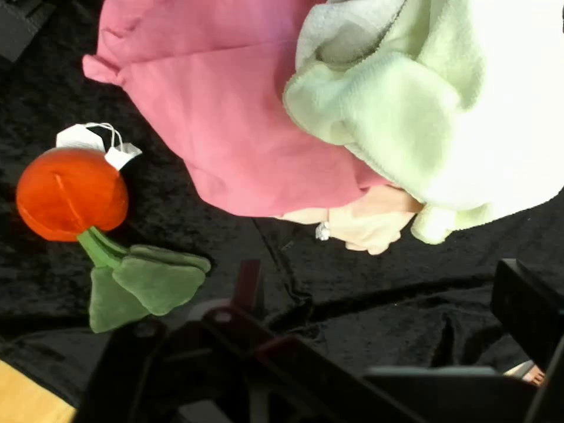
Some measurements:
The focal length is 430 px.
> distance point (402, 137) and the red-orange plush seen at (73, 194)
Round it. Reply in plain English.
Best guess: 0.24 metres.
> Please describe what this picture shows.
The picture shows a red-orange plush with green leaves beside a pile of pink, peach and pale green cloths on a dark, velvety surface, with parts of a dark gripper in the foreground.
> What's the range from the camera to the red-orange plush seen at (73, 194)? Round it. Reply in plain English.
It's roughly 0.33 metres from the lens.
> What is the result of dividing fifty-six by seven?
Fifty-six divided by seven is eight.
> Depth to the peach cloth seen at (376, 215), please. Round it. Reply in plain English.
Estimated at 0.36 metres.
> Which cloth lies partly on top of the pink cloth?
The pale green cloth lies partly on top of the pink cloth.
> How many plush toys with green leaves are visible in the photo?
There is one plush toy with green leaves.
